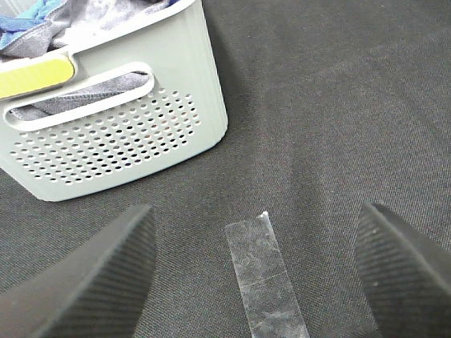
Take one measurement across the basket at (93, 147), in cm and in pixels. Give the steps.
True span ≈ 17.6 cm
Edges: (16, 77), (217, 77)
Span in the image = 217 - 16 = 201 px
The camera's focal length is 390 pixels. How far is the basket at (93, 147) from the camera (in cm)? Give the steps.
Depth = focal length * true span / span in the image = 390 * 17.6 / 201 = 34.1 cm
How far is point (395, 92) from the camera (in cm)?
48.0
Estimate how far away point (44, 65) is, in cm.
29.1
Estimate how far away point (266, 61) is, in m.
0.547
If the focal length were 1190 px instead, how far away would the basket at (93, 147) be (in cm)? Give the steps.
Depth = focal length * true span / span in the image = 1190 * 17.6 / 201 = 104.2 cm
